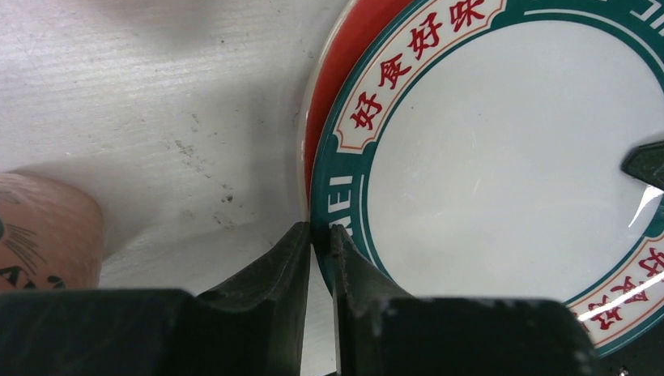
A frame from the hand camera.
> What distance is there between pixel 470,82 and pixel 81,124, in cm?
16.8 cm
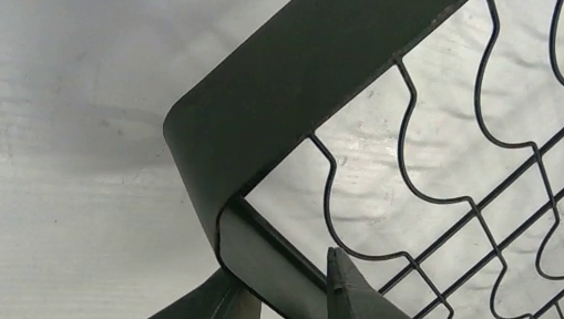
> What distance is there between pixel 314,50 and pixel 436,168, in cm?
12.4 cm
